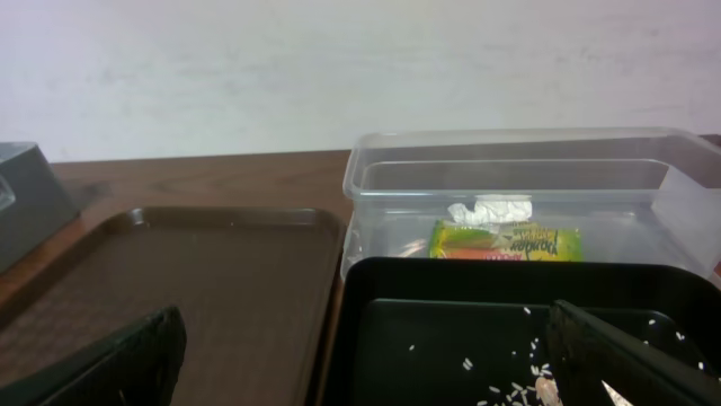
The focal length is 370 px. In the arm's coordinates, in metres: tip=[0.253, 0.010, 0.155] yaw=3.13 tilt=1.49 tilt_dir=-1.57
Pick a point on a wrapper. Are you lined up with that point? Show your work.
Wrapper: at (508, 239)
Where the gripper would land if lowered vertically: below the picture
Gap right in the picture: about 0.122 m
Gap up in the picture: about 0.199 m
Picture right, in the arm's axes = (cos(yaw), sin(yaw)) = (cos(3.13), sin(3.13)) = (-1.000, 0.012)
Picture up, in the arm's axes = (-sin(yaw), cos(yaw)) = (-0.012, -1.000)
Move = gap right * picture right + gap up * picture up = 0.122 * (-1.000, 0.012) + 0.199 * (-0.012, -1.000) = (-0.124, -0.198) m
Target = tip + move = (0.253, 0.010) + (-0.124, -0.198) = (0.129, -0.188) m
Distance to move = sqrt((-0.124)^2 + (-0.198)^2) = 0.234 m
Lined up (within 0.02 m)? 0.234 >= 0.02, so no
